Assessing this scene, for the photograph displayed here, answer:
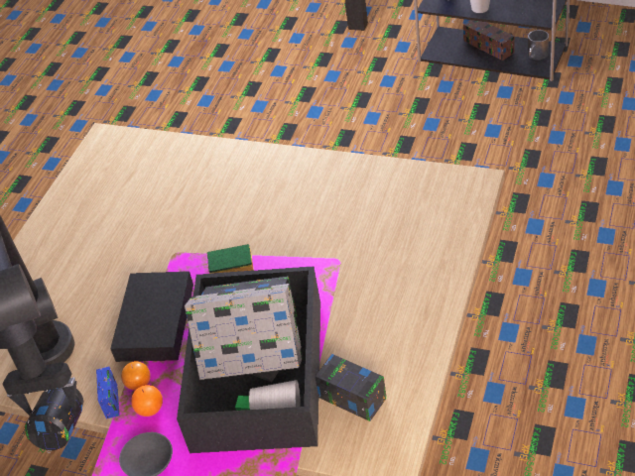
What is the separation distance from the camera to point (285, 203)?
2602 millimetres

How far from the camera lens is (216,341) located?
6.981ft

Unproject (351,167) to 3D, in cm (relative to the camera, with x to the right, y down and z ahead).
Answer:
(8.7, -18.0, 266.7)

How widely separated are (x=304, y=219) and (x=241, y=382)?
497 mm

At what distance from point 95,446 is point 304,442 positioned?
3.389ft

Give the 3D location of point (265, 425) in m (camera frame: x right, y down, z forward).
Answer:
(-0.101, 0.365, 2.045)

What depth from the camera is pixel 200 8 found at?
14.509ft

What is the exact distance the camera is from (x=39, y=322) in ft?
7.34

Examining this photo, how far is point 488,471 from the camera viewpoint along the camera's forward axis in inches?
106.62

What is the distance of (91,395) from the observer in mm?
2256

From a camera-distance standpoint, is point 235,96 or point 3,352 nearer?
point 3,352

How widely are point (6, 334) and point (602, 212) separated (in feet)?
6.96

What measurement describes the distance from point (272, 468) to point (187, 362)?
274 mm

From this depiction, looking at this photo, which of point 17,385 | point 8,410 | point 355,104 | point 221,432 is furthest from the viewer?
point 355,104

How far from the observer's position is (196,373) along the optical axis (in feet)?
7.17

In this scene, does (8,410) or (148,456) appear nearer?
(148,456)

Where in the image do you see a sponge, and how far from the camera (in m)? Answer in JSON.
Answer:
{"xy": [230, 260], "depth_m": 2.433}

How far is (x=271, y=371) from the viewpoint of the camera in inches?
85.81
